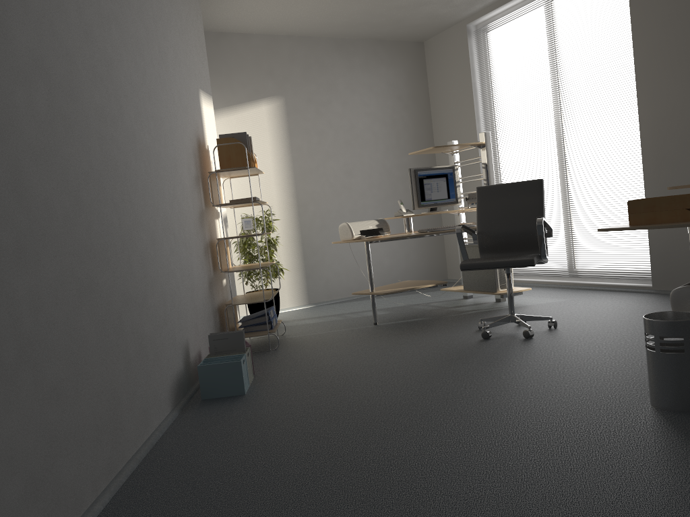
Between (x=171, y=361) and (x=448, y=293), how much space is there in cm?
389

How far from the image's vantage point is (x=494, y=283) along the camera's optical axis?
5.20 meters

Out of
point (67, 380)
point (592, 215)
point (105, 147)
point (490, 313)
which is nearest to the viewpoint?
point (67, 380)

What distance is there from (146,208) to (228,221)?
318 cm

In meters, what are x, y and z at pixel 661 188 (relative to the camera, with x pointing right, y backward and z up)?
(2.59, -4.90, 0.57)

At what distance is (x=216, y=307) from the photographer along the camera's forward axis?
4495 mm

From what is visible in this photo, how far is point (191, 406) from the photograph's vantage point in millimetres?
3236

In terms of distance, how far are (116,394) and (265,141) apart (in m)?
4.41

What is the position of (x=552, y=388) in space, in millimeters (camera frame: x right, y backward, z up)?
(987, -2836, -619)

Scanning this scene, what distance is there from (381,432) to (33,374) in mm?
1363

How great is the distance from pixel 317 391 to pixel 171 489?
117 centimetres

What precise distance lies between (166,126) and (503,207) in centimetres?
239

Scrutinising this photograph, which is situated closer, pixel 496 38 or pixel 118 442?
pixel 118 442

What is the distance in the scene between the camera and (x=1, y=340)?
1.63 m

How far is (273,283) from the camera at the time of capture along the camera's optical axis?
254 inches

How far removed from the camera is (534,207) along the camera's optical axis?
4.25 metres

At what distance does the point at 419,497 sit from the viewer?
75.0 inches

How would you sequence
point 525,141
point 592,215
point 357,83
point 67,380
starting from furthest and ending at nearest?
1. point 357,83
2. point 525,141
3. point 592,215
4. point 67,380

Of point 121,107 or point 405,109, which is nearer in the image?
point 121,107

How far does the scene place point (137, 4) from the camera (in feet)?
10.9

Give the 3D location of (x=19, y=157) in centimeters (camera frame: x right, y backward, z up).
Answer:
(-100, -185, 31)

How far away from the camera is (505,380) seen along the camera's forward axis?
3.07 meters

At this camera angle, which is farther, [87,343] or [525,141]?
[525,141]
